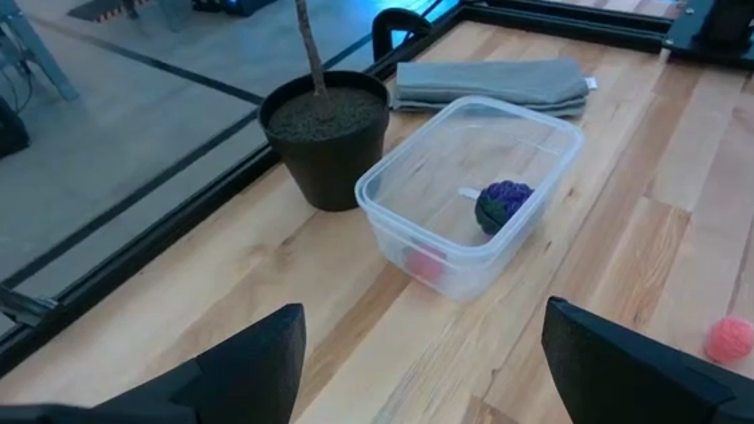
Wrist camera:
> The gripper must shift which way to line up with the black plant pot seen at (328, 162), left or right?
Left.
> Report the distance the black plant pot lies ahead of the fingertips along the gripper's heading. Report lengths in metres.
0.282 meters.
